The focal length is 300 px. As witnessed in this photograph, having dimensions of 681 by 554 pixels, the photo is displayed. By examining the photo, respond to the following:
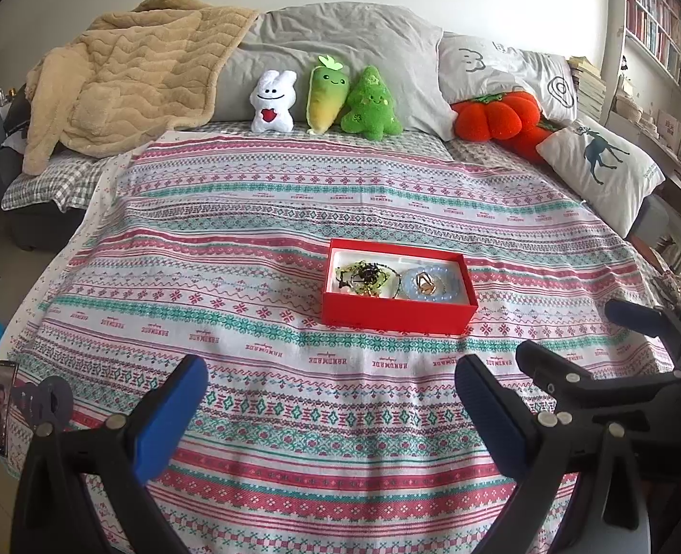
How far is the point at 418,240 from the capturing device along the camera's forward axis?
441mm

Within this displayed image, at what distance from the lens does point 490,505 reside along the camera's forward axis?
191 mm

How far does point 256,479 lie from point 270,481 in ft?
0.040

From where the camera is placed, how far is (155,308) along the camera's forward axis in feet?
1.009

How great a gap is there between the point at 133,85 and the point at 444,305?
3.329ft

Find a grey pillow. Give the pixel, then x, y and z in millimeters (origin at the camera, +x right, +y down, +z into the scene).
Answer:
(342, 43), at (12, -687, 671)

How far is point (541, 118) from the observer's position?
80.5 cm

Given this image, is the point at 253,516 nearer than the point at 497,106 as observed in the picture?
Yes

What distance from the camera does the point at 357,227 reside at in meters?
0.447

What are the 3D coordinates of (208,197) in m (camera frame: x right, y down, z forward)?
(-0.233, -0.140, 0.473)

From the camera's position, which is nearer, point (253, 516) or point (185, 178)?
point (253, 516)

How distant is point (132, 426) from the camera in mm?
60

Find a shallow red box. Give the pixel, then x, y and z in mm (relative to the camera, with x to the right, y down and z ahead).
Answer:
(392, 315), at (58, 43, 324)

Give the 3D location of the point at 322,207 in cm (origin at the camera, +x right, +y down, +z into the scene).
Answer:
(-2.9, -11.5, 47.6)

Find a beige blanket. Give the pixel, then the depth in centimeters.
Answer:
(126,81), 58.7 centimeters

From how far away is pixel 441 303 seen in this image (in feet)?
1.007

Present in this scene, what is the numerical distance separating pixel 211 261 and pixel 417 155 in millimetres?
483

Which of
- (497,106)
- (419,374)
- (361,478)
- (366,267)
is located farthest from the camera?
(497,106)

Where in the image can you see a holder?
(55, 403)

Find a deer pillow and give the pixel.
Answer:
[600, 169]

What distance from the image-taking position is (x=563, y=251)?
0.467 meters

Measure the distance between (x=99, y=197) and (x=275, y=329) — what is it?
62.0 cm
